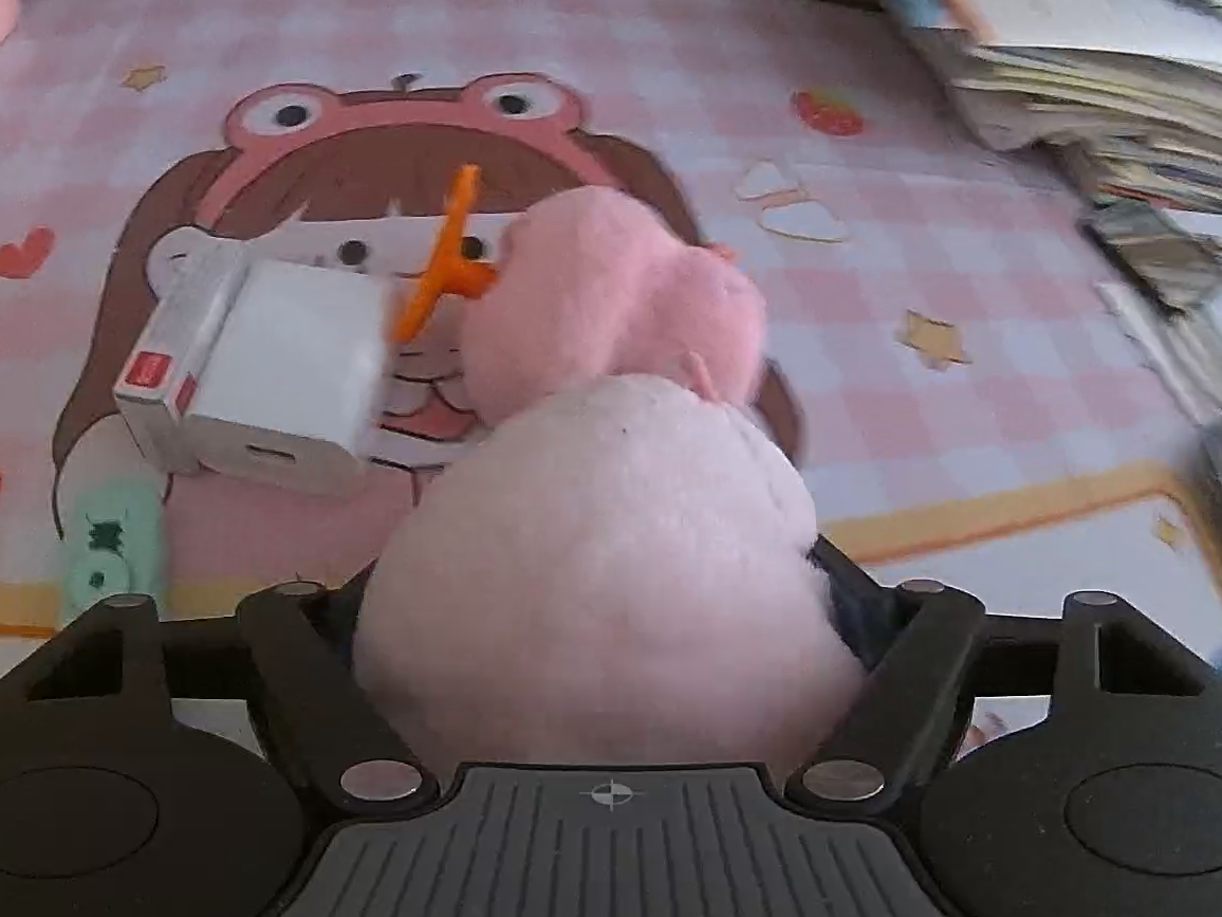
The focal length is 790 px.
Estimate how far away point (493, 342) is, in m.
0.19
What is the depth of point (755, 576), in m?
0.10
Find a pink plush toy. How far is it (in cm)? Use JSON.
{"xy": [598, 290], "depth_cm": 18.2}
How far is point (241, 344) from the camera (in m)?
0.17
